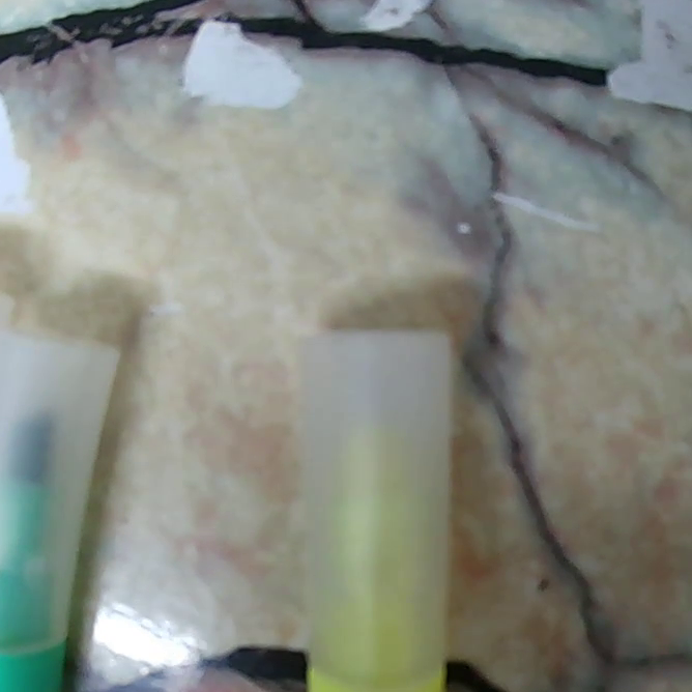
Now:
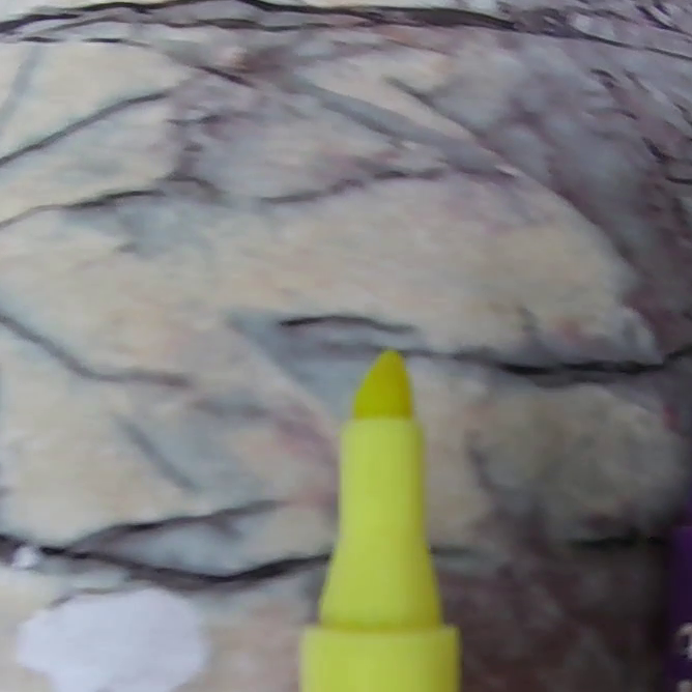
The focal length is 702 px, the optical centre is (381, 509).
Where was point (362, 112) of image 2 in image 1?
out of view
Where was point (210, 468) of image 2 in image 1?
out of view
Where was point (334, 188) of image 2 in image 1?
out of view
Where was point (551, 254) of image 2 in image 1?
out of view
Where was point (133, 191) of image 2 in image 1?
out of view
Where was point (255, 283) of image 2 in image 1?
out of view
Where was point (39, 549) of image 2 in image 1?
out of view
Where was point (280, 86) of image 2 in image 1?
out of view
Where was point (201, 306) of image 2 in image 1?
out of view
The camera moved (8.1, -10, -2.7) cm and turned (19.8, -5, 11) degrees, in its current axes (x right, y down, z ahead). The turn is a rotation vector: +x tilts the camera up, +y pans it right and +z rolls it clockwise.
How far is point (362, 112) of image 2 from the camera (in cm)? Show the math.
Same point in image 1: out of view, so can't triangulate
Depth ≈ 11.6 cm
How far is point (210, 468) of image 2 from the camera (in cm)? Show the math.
Same point in image 1: out of view, so can't triangulate
Depth ≈ 11.1 cm
